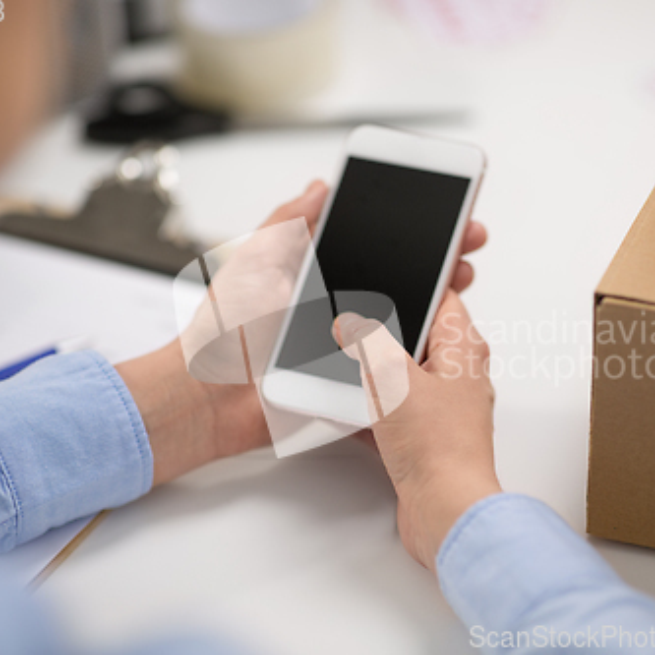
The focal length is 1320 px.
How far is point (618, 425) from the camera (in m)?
0.525
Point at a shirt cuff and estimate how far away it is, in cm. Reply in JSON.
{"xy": [59, 445], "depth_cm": 57.1}
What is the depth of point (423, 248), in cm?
61.4
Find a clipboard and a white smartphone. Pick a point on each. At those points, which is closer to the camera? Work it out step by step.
Clipboard: at (119, 217), depth ≈ 76.6 cm
White smartphone: at (372, 264), depth ≈ 61.5 cm
Compare the depths: 61.5 < 76.6
Closer: white smartphone
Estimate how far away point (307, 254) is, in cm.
63.0
